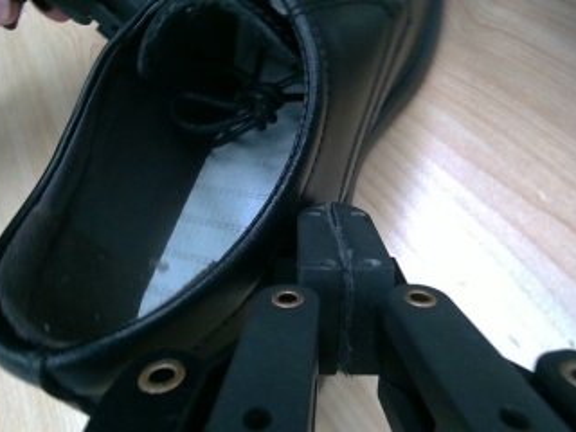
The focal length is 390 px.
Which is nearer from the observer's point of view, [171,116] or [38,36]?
[171,116]

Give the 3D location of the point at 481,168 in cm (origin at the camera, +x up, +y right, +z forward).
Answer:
(2.0, 8.2, 16.2)

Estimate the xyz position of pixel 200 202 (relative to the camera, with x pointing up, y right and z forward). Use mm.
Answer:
(7, -43, 197)

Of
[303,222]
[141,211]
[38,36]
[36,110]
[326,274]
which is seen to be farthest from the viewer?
[38,36]

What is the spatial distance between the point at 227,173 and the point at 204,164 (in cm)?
1.5

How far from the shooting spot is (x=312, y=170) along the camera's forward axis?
0.108m

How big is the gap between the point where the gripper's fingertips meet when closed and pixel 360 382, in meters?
0.065

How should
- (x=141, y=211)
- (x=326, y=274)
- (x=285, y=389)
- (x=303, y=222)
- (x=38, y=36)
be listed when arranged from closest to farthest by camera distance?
(x=285, y=389) < (x=326, y=274) < (x=303, y=222) < (x=141, y=211) < (x=38, y=36)

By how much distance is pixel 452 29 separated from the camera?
0.196 metres

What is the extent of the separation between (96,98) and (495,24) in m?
0.188

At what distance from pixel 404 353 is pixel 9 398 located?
0.667 ft

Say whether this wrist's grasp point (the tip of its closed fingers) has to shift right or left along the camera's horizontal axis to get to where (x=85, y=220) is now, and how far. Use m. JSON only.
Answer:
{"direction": "left", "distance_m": 0.089}

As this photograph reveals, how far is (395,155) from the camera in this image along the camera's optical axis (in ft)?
0.580

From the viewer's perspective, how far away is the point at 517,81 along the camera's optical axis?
17.4 cm

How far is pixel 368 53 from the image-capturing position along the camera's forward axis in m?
0.139

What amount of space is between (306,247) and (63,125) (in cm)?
23.8

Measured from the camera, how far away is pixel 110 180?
16.5cm

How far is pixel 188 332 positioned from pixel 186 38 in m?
0.133

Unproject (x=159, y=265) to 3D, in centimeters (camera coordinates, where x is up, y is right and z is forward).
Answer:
(-2.3, -6.1, 18.7)

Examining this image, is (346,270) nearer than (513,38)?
Yes

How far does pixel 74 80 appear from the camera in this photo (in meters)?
0.276

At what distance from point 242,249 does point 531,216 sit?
0.120m

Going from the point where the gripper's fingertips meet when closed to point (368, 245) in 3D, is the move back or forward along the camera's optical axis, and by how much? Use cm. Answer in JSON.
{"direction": "back", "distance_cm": 2.6}

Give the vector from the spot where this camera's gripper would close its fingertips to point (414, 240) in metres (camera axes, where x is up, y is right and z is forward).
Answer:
(-0.003, 0.040, 0.046)

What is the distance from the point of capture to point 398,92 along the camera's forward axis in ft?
0.624

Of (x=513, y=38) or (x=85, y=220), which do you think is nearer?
(x=85, y=220)

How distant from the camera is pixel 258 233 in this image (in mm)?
94
